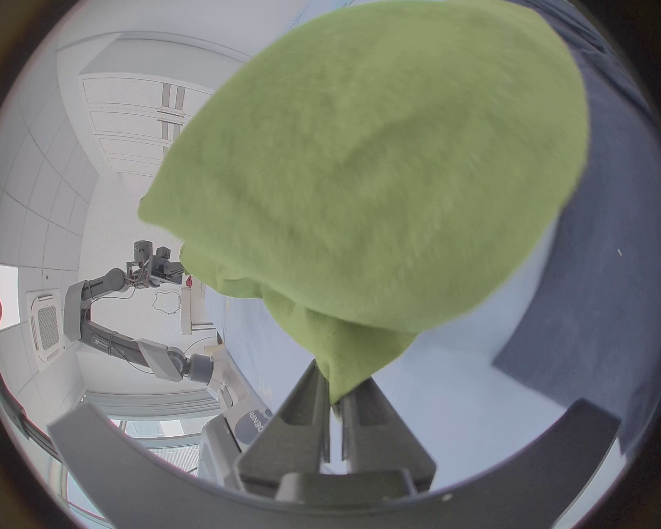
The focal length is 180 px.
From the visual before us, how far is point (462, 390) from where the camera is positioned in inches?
2.54

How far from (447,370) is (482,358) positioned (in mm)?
19

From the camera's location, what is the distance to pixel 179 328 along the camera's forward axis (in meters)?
2.52

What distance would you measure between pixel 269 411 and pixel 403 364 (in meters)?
0.27

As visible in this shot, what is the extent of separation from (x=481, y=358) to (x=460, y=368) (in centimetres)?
1.2

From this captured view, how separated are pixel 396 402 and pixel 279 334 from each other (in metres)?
0.15

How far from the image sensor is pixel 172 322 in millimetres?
2446

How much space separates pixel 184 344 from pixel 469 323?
12.980 feet

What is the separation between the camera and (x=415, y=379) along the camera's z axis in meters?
0.09

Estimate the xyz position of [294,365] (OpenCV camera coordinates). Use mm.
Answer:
(-39, 110, 177)

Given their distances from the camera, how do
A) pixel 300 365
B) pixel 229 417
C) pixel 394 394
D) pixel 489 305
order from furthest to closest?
pixel 229 417, pixel 300 365, pixel 394 394, pixel 489 305

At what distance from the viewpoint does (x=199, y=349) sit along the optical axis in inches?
107.68

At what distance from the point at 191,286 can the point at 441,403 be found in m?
3.58

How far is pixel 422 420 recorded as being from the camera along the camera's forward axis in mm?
76

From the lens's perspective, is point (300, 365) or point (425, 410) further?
point (300, 365)

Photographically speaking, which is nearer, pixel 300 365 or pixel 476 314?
pixel 476 314

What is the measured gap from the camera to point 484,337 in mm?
62

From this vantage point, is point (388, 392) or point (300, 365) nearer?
point (388, 392)

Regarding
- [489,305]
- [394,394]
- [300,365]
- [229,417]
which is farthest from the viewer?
[229,417]

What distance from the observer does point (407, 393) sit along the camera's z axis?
0.09 meters

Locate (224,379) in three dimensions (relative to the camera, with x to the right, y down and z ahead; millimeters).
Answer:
(-275, 297, 376)

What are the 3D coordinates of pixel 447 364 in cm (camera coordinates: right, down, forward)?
(6.0, 5.0, 7.3)

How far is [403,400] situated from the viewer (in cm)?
8.7
